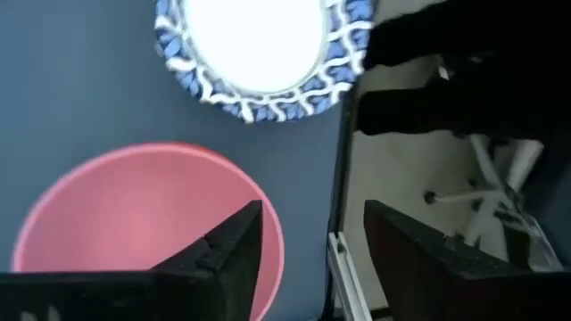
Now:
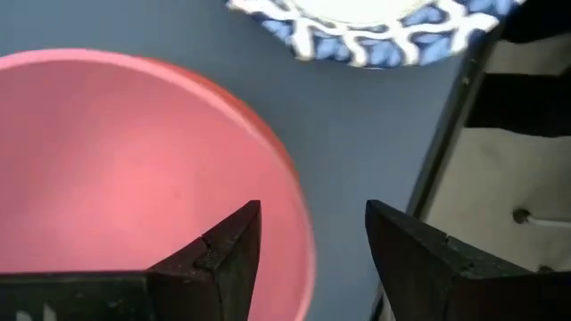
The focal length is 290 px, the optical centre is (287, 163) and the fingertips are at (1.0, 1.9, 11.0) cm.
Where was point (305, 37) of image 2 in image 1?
[248, 111]
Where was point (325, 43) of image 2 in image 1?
[259, 111]
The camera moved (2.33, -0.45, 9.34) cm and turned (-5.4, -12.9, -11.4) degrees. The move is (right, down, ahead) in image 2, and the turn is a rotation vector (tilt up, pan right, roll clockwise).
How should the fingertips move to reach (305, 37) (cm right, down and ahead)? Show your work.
Same point in image 1: (248, 111)
Lens distortion: small
With the camera's turn undone = (248, 111) rotated by (5.4, 12.9, 11.4) degrees = (327, 82)
Disparity in y = 82 - 37 = 45 px
Pixels from centre = 82 - 163 = -81 px
Depth = (focal length * move down - pixels from centre * move ahead) / disparity = (290 * (-0.45) - (-81) * 9.34) / 45 = (-130.5 - (-756.54)) / 45 = 626.04 / 45 = 13.9 cm
Right of the camera = (x - centre x) * depth / focal length = (305 - 287) * 13.9 / 290 = 0.9 cm
Down from the camera = (y - centre y) * depth / focal length = (37 - 163) * 13.9 / 290 = -6.0 cm
Offset = (right, down, depth) - fingertips = (0.9, -6.0, 13.9) - (1.0, 1.9, 11.0) = (-0.1, -7.9, 2.9) cm
Would closing now pinch that exact spot? no
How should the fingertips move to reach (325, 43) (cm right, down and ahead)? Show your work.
Same point in image 1: (259, 111)
Lens distortion: small
With the camera's turn undone = (259, 111) rotated by (5.4, 12.9, 11.4) degrees = (338, 84)
Disparity in y = 84 - 43 = 41 px
Pixels from centre = 84 - 163 = -79 px
Depth = (focal length * move down - pixels from centre * move ahead) / disparity = (290 * (-0.45) - (-79) * 9.34) / 41 = (-130.5 - (-737.86)) / 41 = 607.36 / 41 = 14.8 cm
Right of the camera = (x - centre x) * depth / focal length = (325 - 287) * 14.8 / 290 = 1.9 cm
Down from the camera = (y - centre y) * depth / focal length = (43 - 163) * 14.8 / 290 = -6.1 cm
Offset = (right, down, depth) - fingertips = (1.9, -6.1, 14.8) - (1.0, 1.9, 11.0) = (0.9, -8.0, 3.8) cm
Would closing now pinch that exact spot? no
